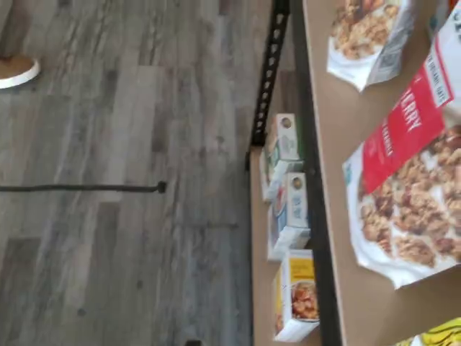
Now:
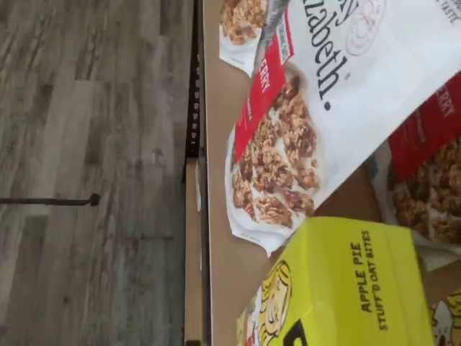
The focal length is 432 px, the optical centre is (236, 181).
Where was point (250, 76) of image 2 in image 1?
[360, 90]
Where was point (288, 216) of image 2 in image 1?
[431, 257]
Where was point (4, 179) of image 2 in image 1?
[77, 165]
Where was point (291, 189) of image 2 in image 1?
[444, 235]
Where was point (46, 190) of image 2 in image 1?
[116, 177]
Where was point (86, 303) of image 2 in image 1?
[158, 288]
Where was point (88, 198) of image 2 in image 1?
[155, 185]
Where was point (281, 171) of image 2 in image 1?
[435, 217]
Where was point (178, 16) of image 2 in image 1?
out of view
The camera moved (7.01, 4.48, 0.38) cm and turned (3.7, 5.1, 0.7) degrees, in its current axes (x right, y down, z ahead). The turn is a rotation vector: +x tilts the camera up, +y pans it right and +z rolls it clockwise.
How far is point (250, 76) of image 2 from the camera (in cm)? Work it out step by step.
Same point in image 1: (360, 90)
Lens distortion: small
Without the rotation = (360, 90) rotated by (-3.7, -5.1, -0.7) degrees = (317, 119)
Shift in x = 317 − 250 = 67 px
Pixels from centre = 317 − 236 = 81 px
Depth = (focal length × move right − pixels from centre × move ahead) ÷ shift = (432 × 7.01 − 81 × 0.38) ÷ 67 = (3028.32 − 30.78) ÷ 67 = 2997.54 ÷ 67 = 44.7 cm
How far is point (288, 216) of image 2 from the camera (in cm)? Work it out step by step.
Same point in image 1: (431, 257)
Lens distortion: small
Without the rotation = (431, 257) rotated by (-3.7, -5.1, -0.7) degrees = (390, 281)
Shift in x = 390 − 288 = 102 px
Pixels from centre = 390 − 236 = 154 px
Depth = (focal length × move right − pixels from centre × move ahead) ÷ shift = (432 × 7.01 − 154 × 0.38) ÷ 102 = (3028.32 − 58.52) ÷ 102 = 2969.8 ÷ 102 = 29.1 cm
